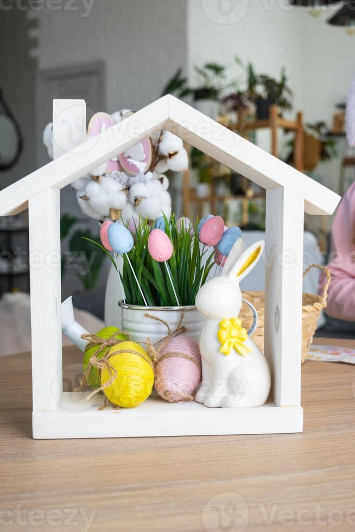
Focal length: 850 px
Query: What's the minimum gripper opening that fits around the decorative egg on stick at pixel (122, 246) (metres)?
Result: 0.022 metres
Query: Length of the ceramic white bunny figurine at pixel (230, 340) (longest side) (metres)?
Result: 0.162 metres
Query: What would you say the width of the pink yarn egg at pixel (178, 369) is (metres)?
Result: 0.046 metres
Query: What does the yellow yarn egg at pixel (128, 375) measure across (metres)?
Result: 0.051 metres
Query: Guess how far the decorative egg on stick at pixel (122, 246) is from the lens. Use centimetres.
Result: 87.2 centimetres
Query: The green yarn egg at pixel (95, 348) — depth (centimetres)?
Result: 89.6 centimetres
